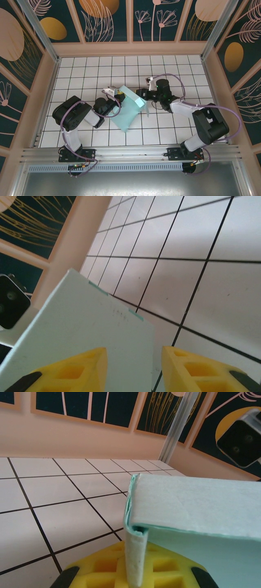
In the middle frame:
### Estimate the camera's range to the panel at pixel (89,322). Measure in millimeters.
approximately 115 mm

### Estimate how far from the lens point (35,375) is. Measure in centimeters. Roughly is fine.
approximately 6 cm

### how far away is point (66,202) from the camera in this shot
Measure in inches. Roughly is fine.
approximately 24 in

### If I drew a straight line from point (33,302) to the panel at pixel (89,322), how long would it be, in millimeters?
approximately 619 mm

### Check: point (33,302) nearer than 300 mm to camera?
nope

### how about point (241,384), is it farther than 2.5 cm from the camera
yep

